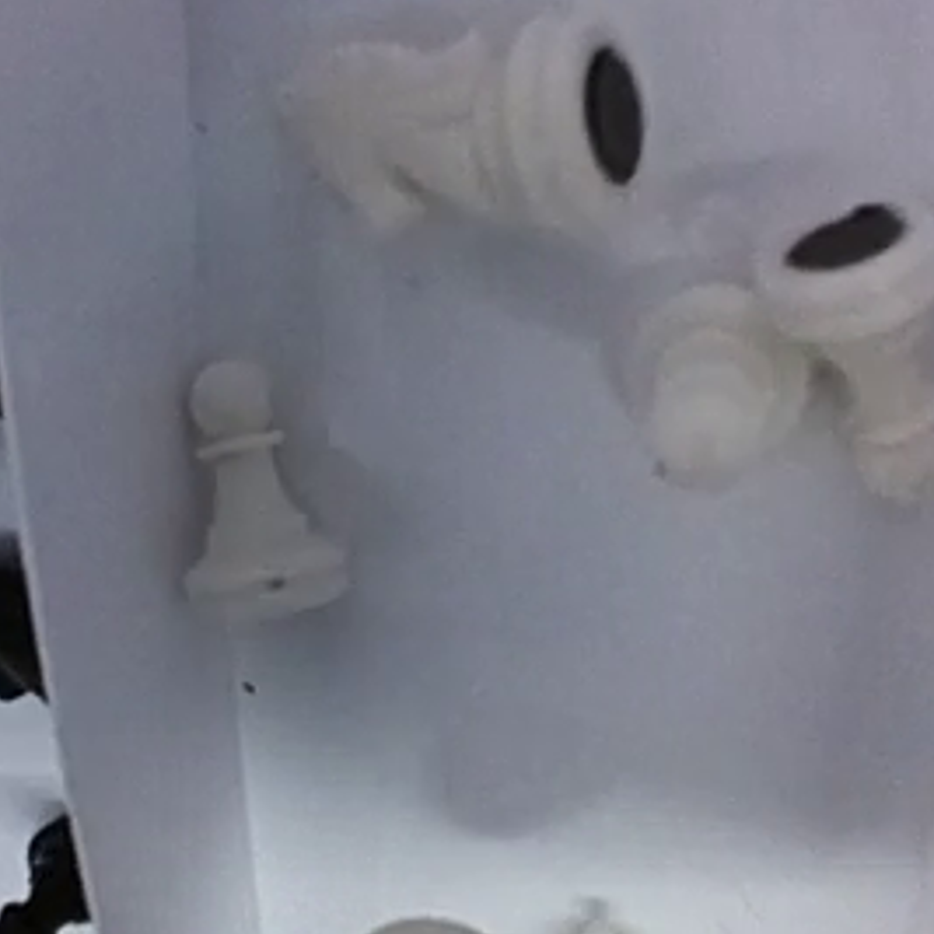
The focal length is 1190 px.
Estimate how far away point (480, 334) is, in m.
0.107
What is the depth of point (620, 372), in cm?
10.4
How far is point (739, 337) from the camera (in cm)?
9.4
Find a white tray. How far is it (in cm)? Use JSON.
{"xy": [760, 718], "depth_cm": 11.1}
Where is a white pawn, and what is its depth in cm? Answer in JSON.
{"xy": [264, 568], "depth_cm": 11.4}
